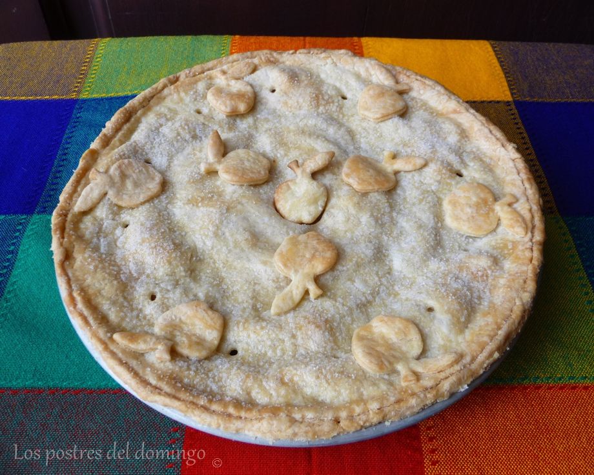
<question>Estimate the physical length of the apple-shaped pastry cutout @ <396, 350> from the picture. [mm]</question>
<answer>52 millimeters</answer>
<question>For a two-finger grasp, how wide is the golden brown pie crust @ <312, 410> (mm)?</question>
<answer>252 millimeters</answer>
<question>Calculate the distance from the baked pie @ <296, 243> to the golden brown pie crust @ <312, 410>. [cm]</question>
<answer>9.3 centimeters</answer>
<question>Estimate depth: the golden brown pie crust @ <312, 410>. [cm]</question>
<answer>36.5 centimeters</answer>
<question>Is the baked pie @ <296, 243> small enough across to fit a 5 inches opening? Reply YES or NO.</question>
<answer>NO</answer>
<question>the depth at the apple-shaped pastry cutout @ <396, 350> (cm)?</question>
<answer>38.3 centimeters</answer>
